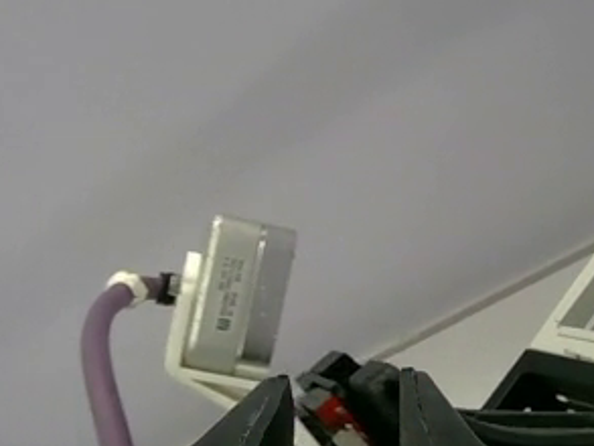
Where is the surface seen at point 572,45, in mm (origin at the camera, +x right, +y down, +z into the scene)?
(224, -144, 645)

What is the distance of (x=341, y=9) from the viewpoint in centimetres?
65.9

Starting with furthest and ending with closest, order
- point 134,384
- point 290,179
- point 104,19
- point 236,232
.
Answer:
1. point 134,384
2. point 290,179
3. point 104,19
4. point 236,232

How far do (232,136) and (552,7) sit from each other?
0.293m

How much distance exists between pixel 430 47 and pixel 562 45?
10.7cm

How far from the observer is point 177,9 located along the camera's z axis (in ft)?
2.230

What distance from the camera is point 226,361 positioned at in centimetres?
22.0

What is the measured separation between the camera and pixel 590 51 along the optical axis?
2.118 feet

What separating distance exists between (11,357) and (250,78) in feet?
1.439

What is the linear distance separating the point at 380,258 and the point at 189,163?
200 millimetres

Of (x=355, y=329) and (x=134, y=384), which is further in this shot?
(x=134, y=384)

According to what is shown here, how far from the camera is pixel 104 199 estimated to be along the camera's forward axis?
0.783 m

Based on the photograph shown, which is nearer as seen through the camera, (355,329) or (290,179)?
(290,179)

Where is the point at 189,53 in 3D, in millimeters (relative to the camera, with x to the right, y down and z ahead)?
(-88, -141, 697)

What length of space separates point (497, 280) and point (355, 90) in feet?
0.769

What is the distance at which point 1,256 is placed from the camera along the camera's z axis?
83.5 centimetres

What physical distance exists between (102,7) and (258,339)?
1.742 ft

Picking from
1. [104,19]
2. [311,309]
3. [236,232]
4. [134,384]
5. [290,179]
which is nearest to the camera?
[236,232]

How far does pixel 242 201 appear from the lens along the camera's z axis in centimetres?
76.3

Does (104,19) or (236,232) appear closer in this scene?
(236,232)

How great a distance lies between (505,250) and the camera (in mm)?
750

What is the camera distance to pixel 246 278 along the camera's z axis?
22.3 cm

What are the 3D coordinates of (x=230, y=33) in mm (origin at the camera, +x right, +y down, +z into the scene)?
(-54, -155, 683)
